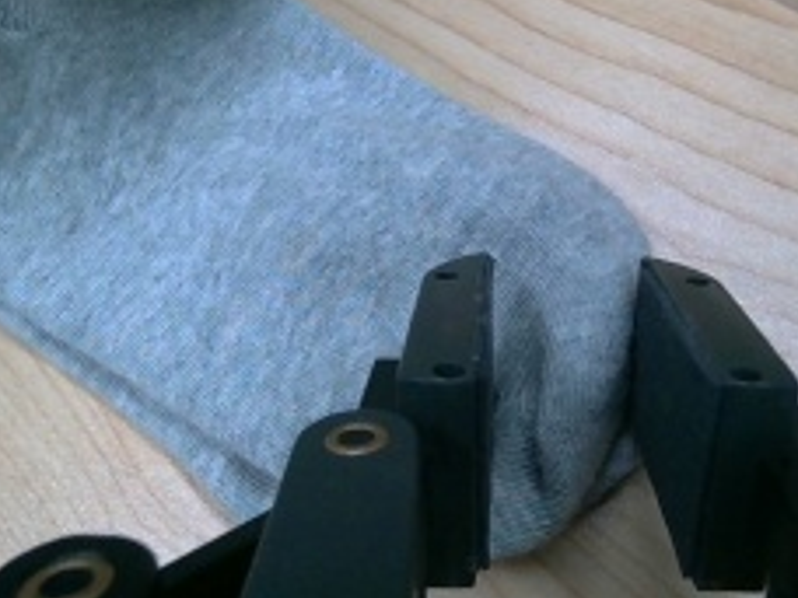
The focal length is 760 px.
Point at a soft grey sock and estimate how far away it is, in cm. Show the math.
Location: (75, 120)
Edges: (70, 373), (297, 4)
Size in pixels = sqrt((297 - 70)^2 + (373 - 4)^2) = 433 px
Real size: about 8.0 cm
Depth = focal length * real size / size in pixels = 760 * 8.0 / 433 = 14.0 cm
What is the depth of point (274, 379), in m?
0.10
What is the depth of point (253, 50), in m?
0.14
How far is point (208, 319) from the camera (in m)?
0.11
